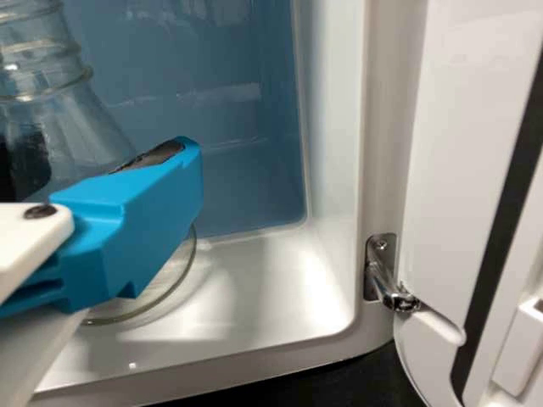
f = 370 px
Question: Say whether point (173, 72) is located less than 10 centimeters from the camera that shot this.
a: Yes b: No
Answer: b

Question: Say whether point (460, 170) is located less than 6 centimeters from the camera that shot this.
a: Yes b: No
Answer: b

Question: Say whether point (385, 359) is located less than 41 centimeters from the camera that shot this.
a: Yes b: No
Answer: a

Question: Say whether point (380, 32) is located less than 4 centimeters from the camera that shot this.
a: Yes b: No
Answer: b

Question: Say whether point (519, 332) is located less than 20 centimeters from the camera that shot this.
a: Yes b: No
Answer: a

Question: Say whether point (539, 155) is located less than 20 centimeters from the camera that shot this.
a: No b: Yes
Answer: b

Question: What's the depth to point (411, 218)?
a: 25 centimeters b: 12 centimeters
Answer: b

